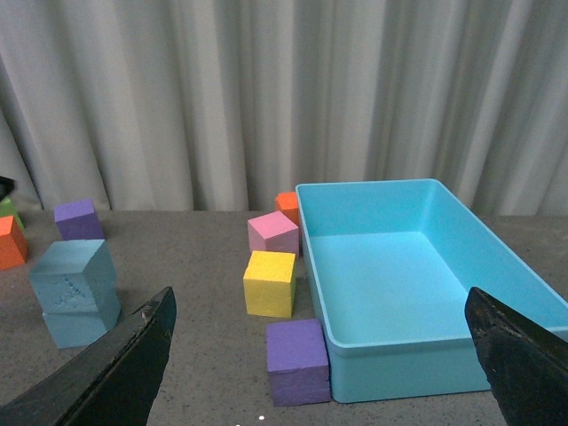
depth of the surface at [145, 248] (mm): 605
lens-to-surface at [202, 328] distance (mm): 449
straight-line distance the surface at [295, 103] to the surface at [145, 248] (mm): 363
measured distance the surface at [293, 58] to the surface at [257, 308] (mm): 403
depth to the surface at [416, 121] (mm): 649
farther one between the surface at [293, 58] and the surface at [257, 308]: surface at [293, 58]
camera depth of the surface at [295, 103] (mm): 623
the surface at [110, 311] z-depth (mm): 437
